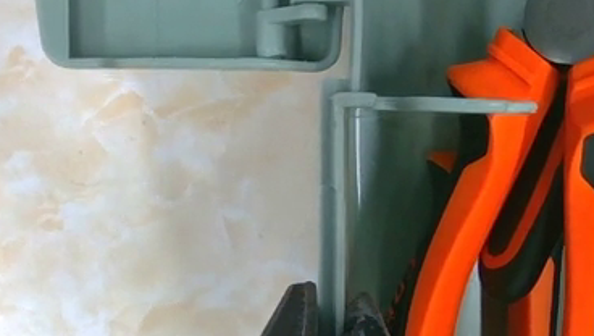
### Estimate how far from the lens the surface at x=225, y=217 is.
9.2 inches

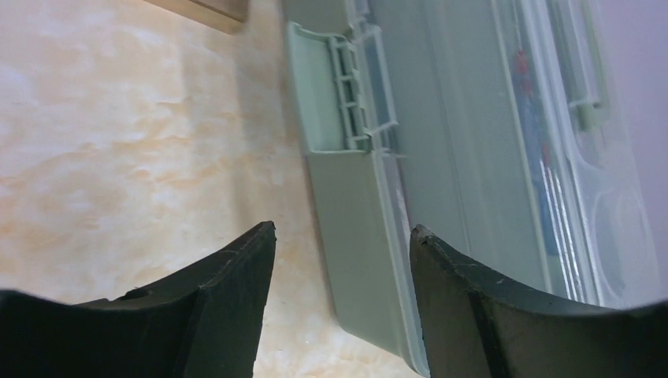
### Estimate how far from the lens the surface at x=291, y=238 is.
12.4 inches

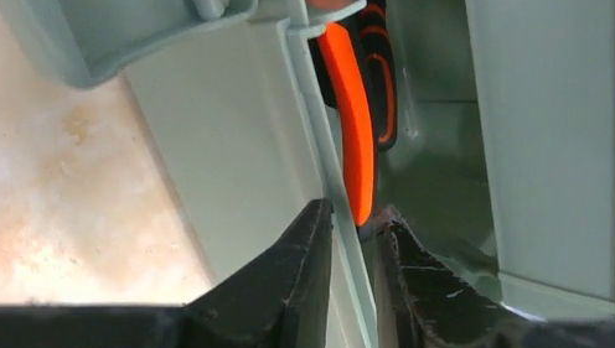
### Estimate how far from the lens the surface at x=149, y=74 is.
7.7 inches

